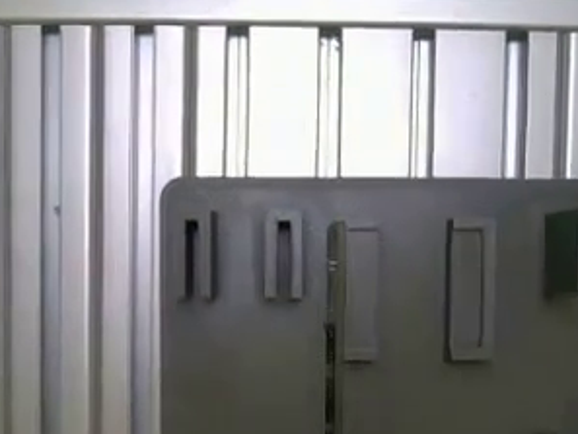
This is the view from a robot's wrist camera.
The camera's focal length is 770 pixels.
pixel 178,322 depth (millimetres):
317
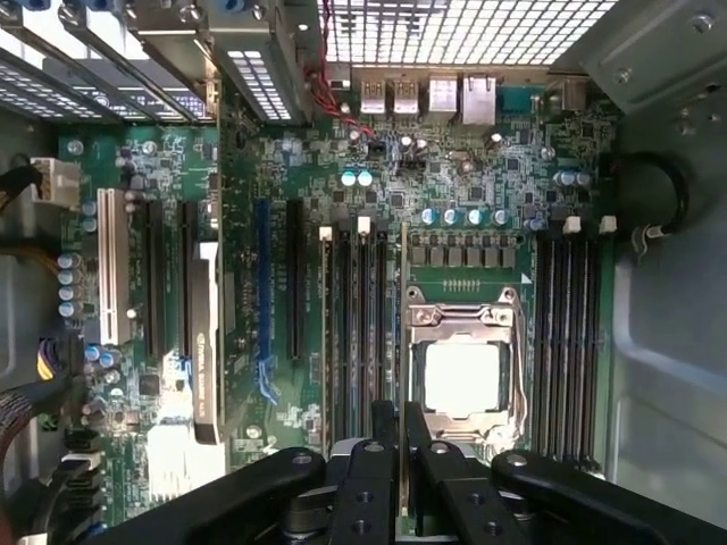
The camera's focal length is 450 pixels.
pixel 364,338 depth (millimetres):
258
